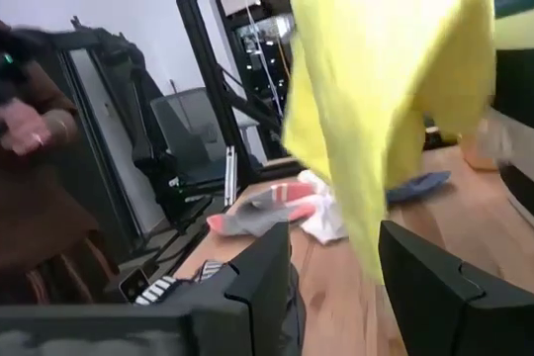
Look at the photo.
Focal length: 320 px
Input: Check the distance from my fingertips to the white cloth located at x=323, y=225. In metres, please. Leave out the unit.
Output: 0.39
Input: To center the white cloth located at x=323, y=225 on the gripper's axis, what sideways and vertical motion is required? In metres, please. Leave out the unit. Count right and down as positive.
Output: (0.01, 0.18)
